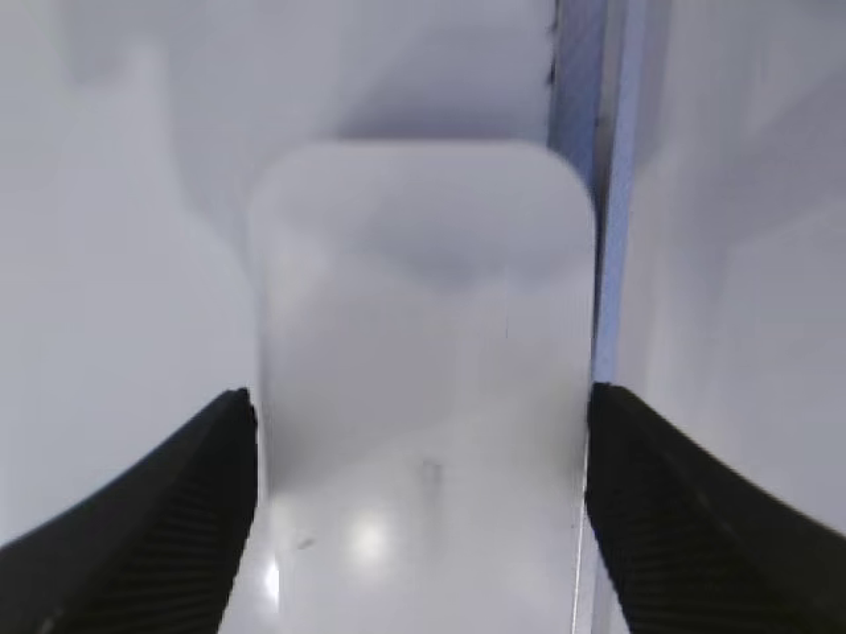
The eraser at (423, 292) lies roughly 2.6 centimeters from the fingertips.
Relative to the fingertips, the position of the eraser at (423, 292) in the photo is higher.
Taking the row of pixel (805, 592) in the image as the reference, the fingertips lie above it.
